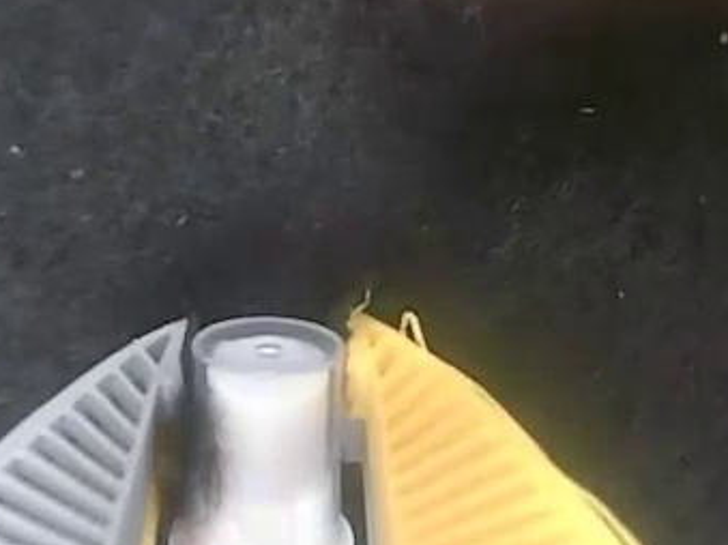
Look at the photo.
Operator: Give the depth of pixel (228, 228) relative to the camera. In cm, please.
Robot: Its depth is about 12.6 centimetres.
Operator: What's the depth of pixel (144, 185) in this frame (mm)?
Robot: Roughly 122 millimetres.
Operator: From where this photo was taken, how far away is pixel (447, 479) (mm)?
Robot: Maybe 103 millimetres.
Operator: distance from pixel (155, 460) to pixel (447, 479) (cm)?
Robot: Straight line: 3.3 centimetres.
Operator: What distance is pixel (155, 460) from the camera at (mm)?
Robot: It's about 110 millimetres away.
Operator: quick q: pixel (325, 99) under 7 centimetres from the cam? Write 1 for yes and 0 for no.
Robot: 0
